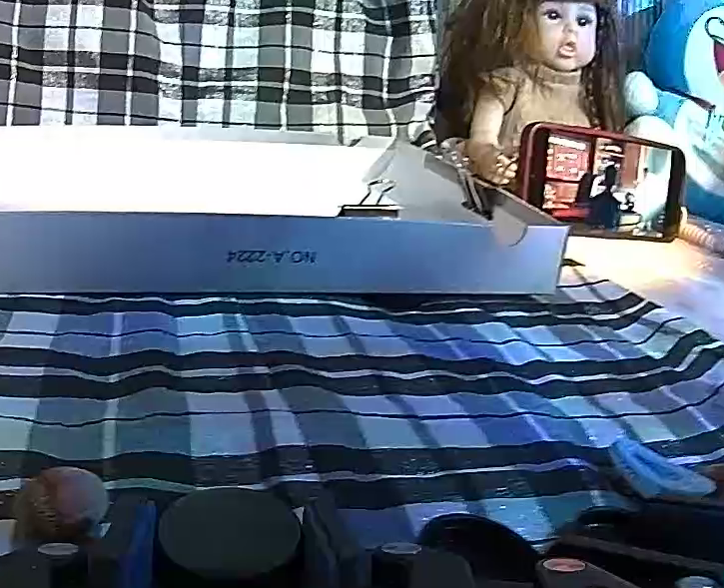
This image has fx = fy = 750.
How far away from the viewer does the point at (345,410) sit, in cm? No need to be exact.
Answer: 24 centimeters
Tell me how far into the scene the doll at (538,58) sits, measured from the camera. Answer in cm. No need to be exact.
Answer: 59 centimeters
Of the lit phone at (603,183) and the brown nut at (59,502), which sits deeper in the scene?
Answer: the lit phone
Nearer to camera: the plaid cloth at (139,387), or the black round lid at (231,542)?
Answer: the black round lid
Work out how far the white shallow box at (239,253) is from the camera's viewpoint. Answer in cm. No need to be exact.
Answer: 31 centimeters
